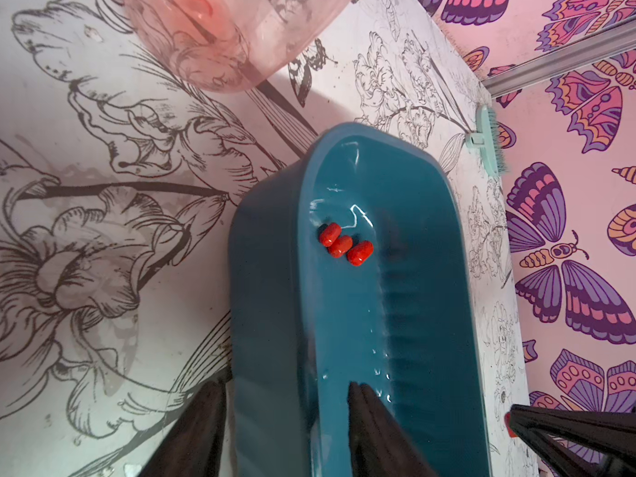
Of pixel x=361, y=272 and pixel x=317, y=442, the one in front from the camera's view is pixel x=317, y=442.
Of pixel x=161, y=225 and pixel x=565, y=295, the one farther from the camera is pixel x=565, y=295.
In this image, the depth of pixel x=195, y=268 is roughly 139 millimeters.
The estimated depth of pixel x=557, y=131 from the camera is 623 millimeters.
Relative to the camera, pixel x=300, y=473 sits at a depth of 100 millimeters.
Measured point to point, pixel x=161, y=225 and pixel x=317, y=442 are 99 millimeters apart.
